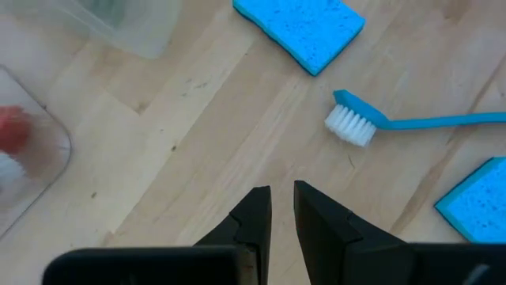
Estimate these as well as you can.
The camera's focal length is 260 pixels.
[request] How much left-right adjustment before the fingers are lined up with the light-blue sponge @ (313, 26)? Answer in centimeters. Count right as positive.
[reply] +3.9
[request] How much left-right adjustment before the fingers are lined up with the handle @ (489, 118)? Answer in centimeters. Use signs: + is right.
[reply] +16.9
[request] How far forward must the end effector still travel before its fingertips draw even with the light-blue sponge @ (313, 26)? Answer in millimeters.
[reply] 142
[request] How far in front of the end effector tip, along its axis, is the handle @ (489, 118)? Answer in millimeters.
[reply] 94
